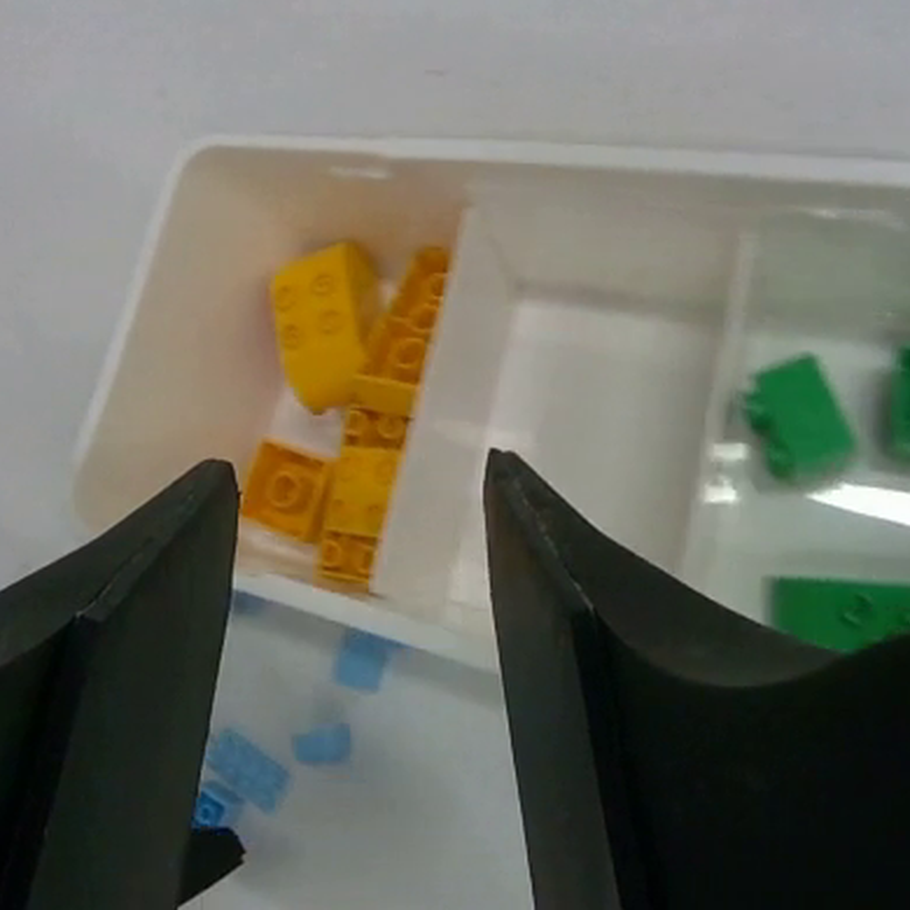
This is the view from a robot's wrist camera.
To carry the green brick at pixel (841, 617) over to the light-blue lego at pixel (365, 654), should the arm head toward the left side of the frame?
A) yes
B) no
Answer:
A
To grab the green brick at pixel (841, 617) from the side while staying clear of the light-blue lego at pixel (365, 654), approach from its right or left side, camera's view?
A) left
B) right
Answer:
B
